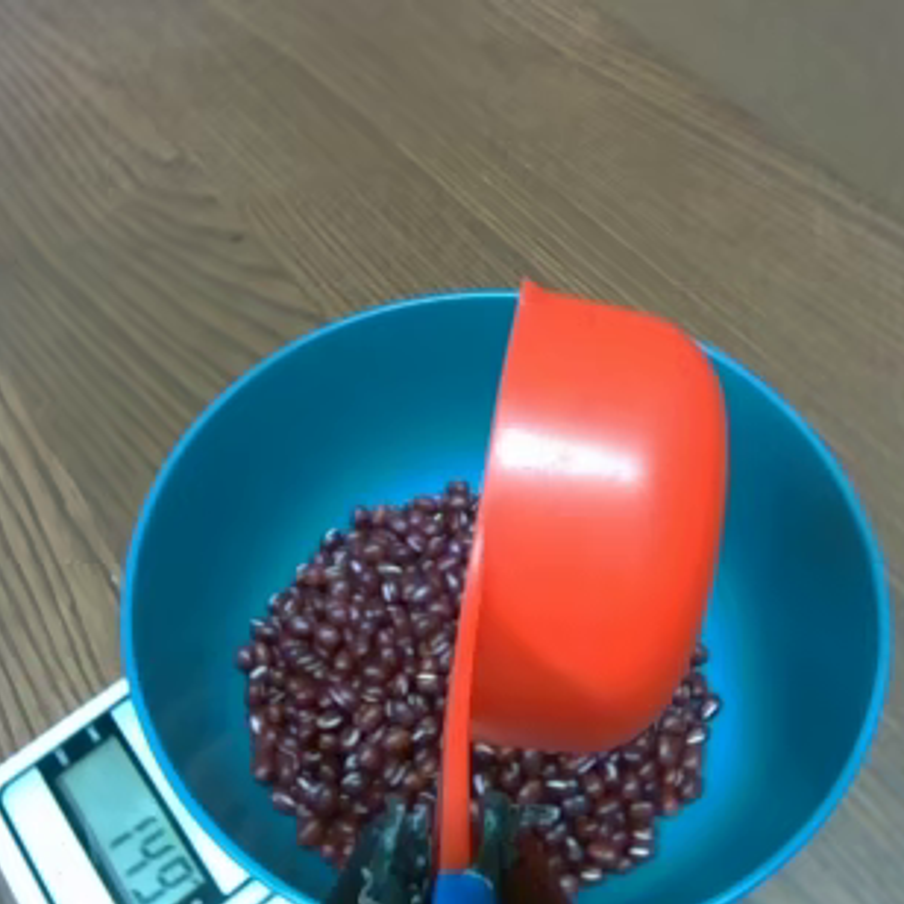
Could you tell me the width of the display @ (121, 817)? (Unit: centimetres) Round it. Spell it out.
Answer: Two centimetres
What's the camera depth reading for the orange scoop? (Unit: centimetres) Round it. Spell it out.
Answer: Eleven centimetres
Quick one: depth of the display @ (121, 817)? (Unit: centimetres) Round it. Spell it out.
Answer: Twenty-six centimetres
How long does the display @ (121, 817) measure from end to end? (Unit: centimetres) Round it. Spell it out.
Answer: Five centimetres
